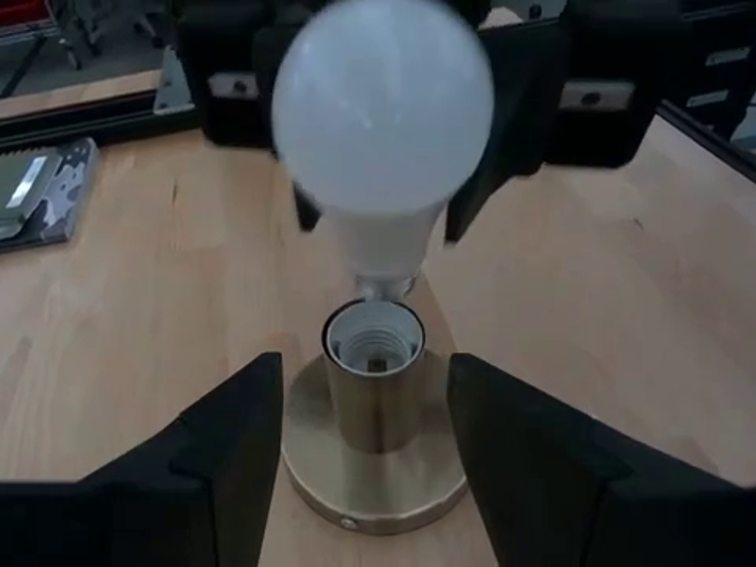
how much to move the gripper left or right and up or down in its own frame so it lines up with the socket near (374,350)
Right 11 mm / down 37 mm.
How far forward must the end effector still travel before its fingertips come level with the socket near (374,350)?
85 mm.
